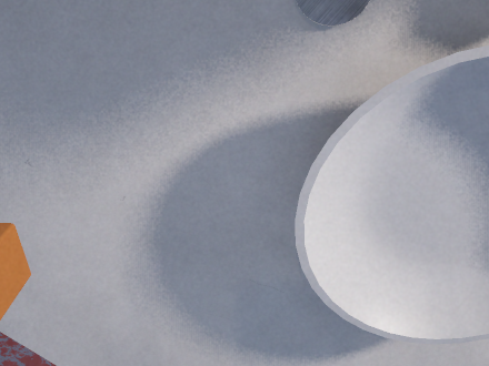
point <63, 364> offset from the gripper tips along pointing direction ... 6.9 centimetres
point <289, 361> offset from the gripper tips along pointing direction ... 7.2 centimetres
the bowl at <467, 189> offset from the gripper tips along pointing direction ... 6.4 centimetres
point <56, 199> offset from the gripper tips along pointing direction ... 6.6 centimetres
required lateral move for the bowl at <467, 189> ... Right
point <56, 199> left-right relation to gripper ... Left
